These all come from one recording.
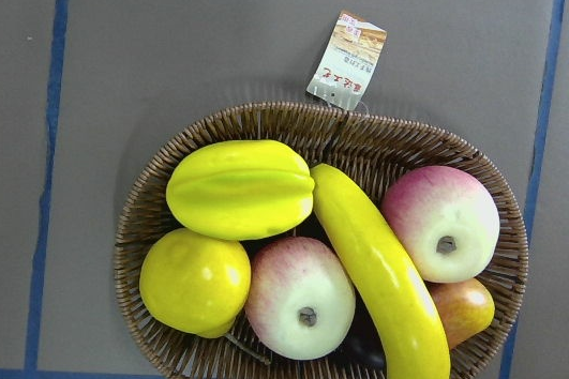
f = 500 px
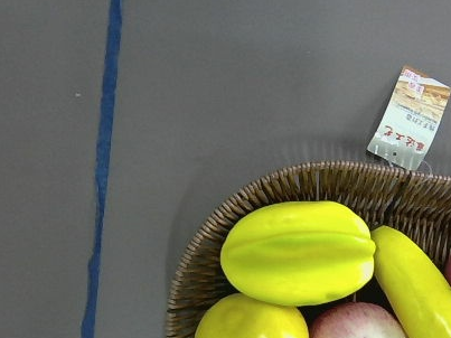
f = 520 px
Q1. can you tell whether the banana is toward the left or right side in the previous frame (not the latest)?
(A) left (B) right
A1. B

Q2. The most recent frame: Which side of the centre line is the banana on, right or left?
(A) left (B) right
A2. B

